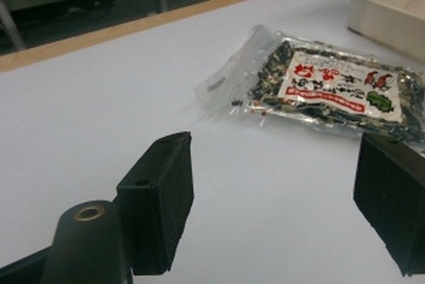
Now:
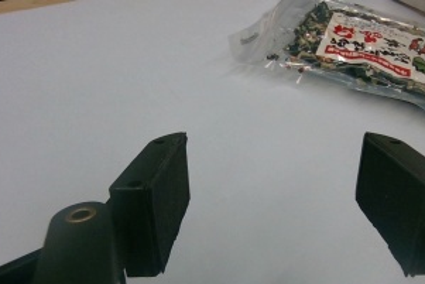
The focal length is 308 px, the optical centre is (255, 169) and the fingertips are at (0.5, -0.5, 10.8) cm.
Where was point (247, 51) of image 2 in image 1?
[214, 97]
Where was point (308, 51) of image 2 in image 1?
[270, 93]
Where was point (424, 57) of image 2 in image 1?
[378, 90]
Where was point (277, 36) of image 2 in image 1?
[241, 80]
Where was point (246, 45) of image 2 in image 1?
[213, 92]
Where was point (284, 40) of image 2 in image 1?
[248, 84]
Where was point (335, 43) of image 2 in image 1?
[295, 83]
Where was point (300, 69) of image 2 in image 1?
[262, 113]
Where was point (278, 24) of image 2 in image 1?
[243, 68]
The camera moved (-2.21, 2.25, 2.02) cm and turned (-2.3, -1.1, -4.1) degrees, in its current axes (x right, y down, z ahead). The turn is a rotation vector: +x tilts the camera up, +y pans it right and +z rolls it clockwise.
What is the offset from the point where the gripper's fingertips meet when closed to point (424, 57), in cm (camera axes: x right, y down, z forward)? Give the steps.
In image 1: (378, 90)
Lens distortion: small
Corrected for the turn = (378, 90) rotated by (2.3, 1.1, 4.1) degrees = (392, 85)
Parallax in x = 392 - 424 = -32 px
Pixels from centre = 392 - 255 = 137 px
Depth = (focal length × move right - pixels from centre × move ahead) / parallax = (308 × (-2.21) - 137 × 2.02) / (-32) = (-680.68 - 276.74) / (-32) = -957.42 / (-32) = 29.9 cm
Right of the camera ≈ 16.6 cm
Down from the camera ≈ -11.1 cm
From the fingertips = (right, down, depth) - fingertips = (16.6, -11.1, 29.9) - (0.5, -0.5, 10.8) = (16.1, -10.6, 19.1) cm
Between the fingers? no
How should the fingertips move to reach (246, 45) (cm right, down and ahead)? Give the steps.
In image 1: (213, 92)
Lens distortion: small
Corrected for the turn = (213, 92) rotated by (2.3, 1.1, 4.1) degrees = (225, 76)
Parallax in y = 76 - 45 = 31 px
Pixels from centre = 76 - 169 = -93 px
Depth = (focal length × move down - pixels from centre × move ahead) / parallax = (308 × 2.25 - (-93) × 2.02) / 31 = (693 - (-187.86)) / 31 = 880.86 / 31 = 28.4 cm
Right of the camera = (x - centre x) × depth / focal length = (246 - 255) × 28.4 / 308 = -0.8 cm
Down from the camera = (y - centre y) × depth / focal length = (45 - 169) × 28.4 / 308 = -11.4 cm
From the fingertips = (right, down, depth) - fingertips = (-0.8, -11.4, 28.4) - (0.5, -0.5, 10.8) = (-1.3, -10.9, 17.6) cm
Between the fingers? no
